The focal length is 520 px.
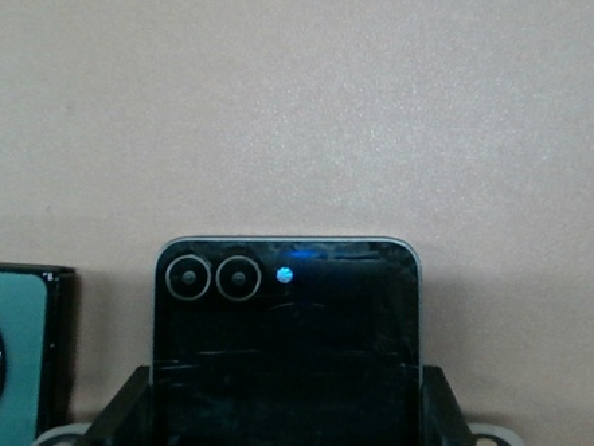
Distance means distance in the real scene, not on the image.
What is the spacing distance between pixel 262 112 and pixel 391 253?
0.057 meters

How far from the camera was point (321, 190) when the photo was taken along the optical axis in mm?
154

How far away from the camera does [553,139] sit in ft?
0.486

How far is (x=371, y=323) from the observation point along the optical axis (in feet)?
0.450

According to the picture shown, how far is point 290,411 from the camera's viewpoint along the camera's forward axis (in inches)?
5.44

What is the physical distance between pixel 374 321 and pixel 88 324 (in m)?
0.086

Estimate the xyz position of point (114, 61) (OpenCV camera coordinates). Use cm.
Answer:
(-5.6, -5.0, 15.9)

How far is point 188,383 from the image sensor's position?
14.0cm

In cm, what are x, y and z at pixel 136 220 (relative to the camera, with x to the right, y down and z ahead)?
(-4.8, -0.1, 15.9)

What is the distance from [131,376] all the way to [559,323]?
12.3 centimetres

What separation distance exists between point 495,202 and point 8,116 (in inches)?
5.89

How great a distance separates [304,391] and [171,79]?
98 mm

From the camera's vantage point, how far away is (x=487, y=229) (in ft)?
0.492

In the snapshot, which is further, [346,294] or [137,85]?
[137,85]

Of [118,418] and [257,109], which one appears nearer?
[118,418]

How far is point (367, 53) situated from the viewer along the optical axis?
15.2 centimetres

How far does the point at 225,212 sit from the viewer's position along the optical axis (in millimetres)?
156

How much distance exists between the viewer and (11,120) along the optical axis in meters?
0.162

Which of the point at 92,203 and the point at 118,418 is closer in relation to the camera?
the point at 118,418

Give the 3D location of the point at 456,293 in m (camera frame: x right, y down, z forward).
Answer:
(0.046, 0.020, 0.151)

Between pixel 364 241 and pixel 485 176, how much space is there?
0.140 feet
